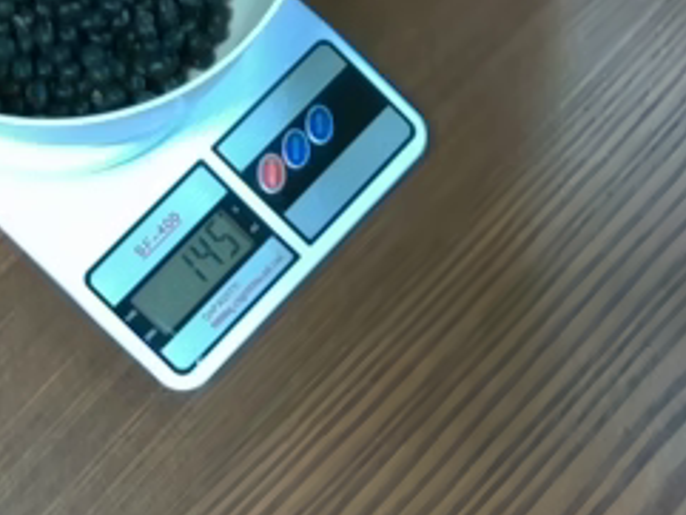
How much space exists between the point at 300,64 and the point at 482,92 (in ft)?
0.281

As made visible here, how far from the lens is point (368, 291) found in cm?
38.7

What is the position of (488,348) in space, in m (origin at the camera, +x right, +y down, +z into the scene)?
(0.058, 0.038, 0.392)

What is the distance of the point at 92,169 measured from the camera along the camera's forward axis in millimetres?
349

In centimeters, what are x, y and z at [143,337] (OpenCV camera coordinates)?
(-7.7, 3.0, 34.7)

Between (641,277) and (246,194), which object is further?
(641,277)

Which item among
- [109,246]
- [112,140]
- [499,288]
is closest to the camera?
[112,140]

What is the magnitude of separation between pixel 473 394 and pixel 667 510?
91mm

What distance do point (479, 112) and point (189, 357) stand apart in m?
0.167

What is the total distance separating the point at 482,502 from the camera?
0.377 meters

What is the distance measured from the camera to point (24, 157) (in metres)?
0.335

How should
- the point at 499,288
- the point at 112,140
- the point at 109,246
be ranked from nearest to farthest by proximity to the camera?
1. the point at 112,140
2. the point at 109,246
3. the point at 499,288

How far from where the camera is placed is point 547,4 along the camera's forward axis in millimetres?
434

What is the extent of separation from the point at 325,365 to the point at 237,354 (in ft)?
0.119

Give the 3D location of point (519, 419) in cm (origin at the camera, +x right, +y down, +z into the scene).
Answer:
(7.0, 6.6, 38.8)

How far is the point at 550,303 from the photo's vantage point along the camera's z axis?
0.402m

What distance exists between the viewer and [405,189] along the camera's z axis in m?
0.401

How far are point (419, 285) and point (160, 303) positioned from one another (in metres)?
0.109

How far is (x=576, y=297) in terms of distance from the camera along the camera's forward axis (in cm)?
40.4

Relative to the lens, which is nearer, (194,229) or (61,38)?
(61,38)

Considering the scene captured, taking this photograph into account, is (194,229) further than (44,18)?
Yes

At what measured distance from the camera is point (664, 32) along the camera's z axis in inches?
17.37

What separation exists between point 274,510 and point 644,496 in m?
0.151
